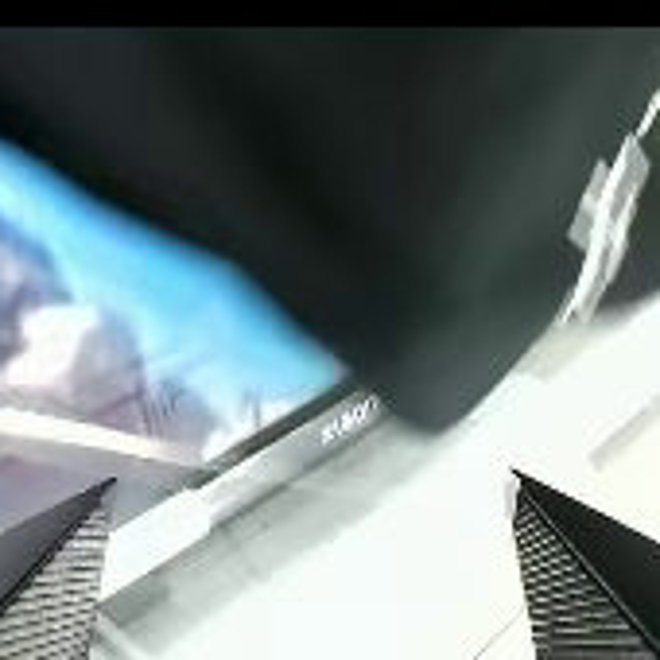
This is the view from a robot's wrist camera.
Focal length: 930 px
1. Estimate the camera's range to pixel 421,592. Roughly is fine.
About 29 cm from the camera.
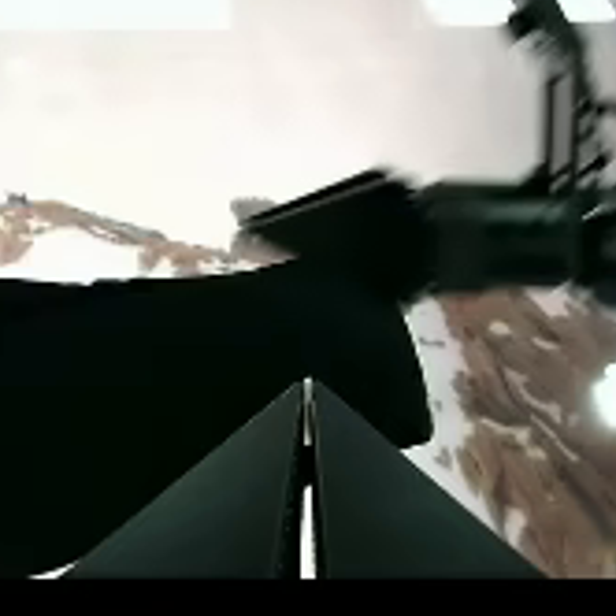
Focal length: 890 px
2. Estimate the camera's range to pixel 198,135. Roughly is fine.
About 69 cm from the camera.
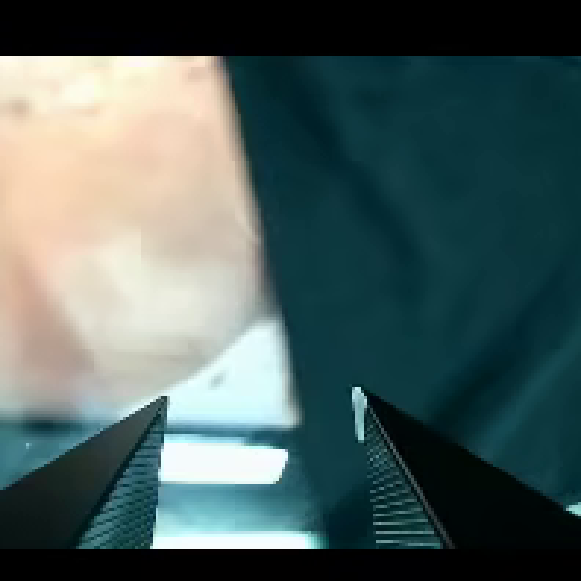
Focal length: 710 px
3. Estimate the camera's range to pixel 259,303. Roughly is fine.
About 19 cm from the camera.
